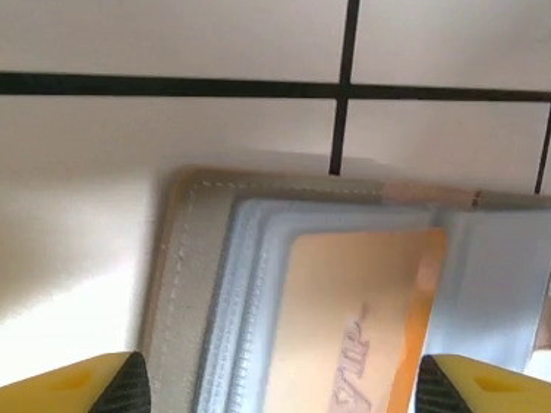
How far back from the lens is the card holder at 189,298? Close to 12.2 centimetres.
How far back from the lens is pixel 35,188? Close to 10.1 centimetres.
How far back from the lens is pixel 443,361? Close to 8.7 centimetres.
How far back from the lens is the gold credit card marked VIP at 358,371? Close to 15.1 centimetres.
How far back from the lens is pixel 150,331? Close to 12.4 centimetres.
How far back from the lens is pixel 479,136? Close to 17.7 centimetres.
